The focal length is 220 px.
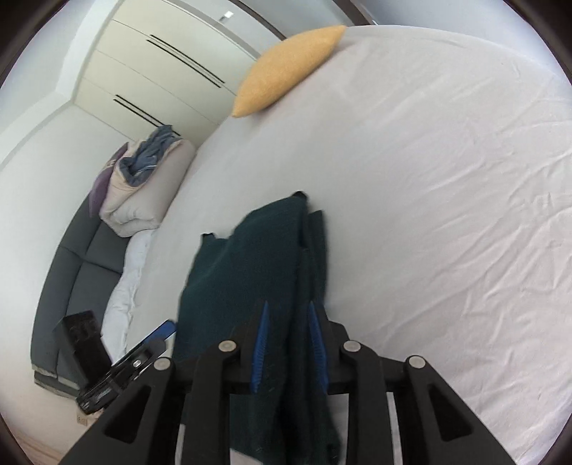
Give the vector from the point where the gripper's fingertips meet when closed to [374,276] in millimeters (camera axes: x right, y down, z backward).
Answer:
(65, -14, -26)

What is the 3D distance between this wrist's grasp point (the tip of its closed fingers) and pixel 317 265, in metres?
0.065

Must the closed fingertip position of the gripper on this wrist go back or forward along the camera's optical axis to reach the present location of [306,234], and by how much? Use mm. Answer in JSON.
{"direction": "forward", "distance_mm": 72}

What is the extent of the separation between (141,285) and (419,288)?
1050 mm

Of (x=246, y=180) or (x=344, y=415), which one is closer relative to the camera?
(x=344, y=415)

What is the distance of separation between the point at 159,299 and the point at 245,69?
1.943m

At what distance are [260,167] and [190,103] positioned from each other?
1953 millimetres

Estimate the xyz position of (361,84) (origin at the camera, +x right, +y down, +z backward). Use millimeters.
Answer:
(127, -272, -282)

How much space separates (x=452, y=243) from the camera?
0.119m

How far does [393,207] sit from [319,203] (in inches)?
3.49

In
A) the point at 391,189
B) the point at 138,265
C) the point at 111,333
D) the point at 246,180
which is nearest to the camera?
the point at 391,189

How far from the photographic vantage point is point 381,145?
0.664 ft

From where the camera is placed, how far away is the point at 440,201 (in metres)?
0.136

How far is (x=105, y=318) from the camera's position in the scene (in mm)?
827

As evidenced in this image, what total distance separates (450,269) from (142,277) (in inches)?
44.39

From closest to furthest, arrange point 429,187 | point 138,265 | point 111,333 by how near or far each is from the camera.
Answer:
point 429,187, point 111,333, point 138,265

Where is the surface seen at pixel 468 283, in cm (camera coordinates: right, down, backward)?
(11.5, 2.4, -10.2)

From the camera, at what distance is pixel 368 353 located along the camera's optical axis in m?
0.071

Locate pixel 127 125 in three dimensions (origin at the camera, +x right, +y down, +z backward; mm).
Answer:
(-1748, -1315, -1651)

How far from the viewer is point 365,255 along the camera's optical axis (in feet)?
0.554

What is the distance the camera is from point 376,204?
0.590 ft

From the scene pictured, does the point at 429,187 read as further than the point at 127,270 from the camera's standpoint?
No

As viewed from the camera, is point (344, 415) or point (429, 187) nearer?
point (344, 415)

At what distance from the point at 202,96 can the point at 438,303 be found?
226.7cm

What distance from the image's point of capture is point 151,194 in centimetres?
100.2

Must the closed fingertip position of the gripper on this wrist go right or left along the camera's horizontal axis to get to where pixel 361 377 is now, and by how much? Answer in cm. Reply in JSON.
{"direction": "right", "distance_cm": 2.3}

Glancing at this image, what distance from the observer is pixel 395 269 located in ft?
0.476
